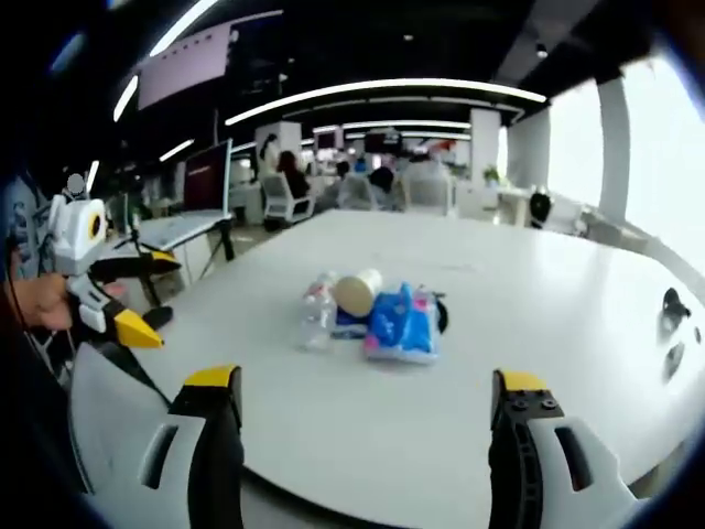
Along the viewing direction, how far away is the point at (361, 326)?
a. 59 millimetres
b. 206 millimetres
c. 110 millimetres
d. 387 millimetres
d
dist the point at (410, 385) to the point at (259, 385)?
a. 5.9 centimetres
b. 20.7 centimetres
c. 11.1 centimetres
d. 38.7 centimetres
b
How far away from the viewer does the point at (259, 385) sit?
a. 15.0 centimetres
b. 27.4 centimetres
b
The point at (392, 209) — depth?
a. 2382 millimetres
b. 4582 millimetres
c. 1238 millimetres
a
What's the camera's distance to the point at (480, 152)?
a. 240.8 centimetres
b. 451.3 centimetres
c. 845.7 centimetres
b
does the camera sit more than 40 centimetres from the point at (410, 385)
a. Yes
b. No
b
